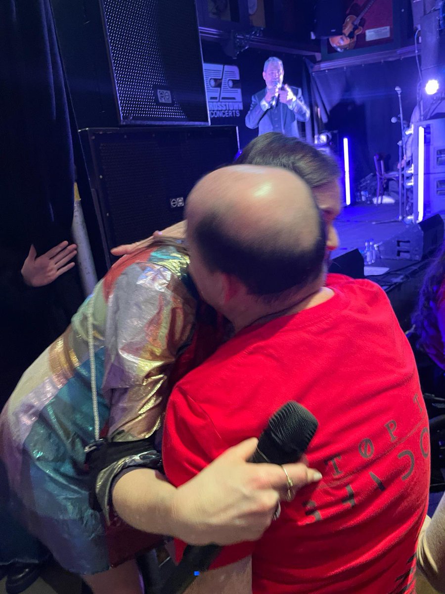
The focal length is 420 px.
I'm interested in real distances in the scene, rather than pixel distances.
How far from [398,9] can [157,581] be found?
7117 millimetres

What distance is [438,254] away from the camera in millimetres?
1550

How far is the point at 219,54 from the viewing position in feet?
16.3

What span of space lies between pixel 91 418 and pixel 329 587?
53 cm

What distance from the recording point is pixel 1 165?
4.40 ft

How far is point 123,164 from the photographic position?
1482 mm

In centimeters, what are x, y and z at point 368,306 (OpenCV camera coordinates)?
(23, 2, 66)

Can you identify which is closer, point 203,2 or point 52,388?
point 52,388

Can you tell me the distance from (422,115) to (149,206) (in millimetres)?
4965

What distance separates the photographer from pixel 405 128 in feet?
20.1

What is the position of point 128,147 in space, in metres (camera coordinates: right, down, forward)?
(-0.33, -0.53, 1.50)

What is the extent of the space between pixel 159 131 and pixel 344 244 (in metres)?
3.17

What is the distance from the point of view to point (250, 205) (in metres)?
0.53

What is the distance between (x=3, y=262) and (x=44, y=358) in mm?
718

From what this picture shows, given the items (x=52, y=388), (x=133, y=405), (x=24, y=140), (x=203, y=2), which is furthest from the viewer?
(x=203, y=2)

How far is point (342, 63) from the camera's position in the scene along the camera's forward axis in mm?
6664

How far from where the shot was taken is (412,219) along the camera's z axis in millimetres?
5449

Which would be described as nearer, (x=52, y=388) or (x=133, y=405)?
(x=133, y=405)

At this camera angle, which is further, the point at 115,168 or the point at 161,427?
the point at 115,168

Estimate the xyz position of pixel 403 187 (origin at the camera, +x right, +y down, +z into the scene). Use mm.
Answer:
(2587, -1568, 6004)

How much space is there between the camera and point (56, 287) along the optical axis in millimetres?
1581

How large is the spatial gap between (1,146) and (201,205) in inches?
41.7

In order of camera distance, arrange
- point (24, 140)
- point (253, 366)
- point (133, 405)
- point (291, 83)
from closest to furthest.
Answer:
point (253, 366) → point (133, 405) → point (24, 140) → point (291, 83)
